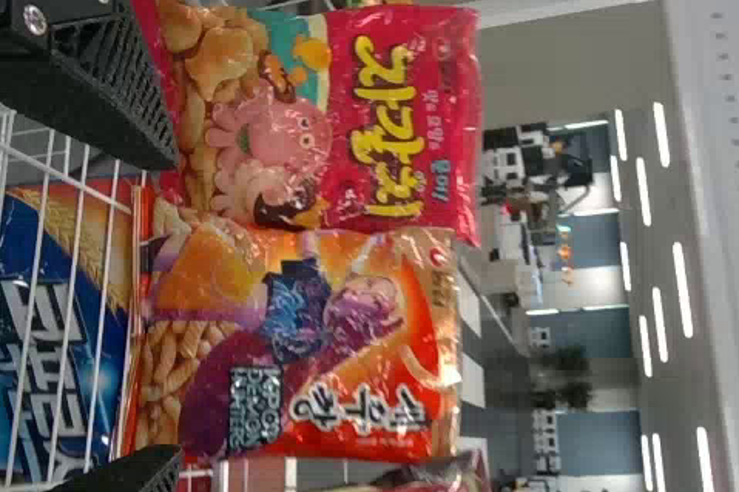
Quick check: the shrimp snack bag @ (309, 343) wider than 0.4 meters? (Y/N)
N

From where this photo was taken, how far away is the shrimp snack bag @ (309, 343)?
approximately 0.364 meters

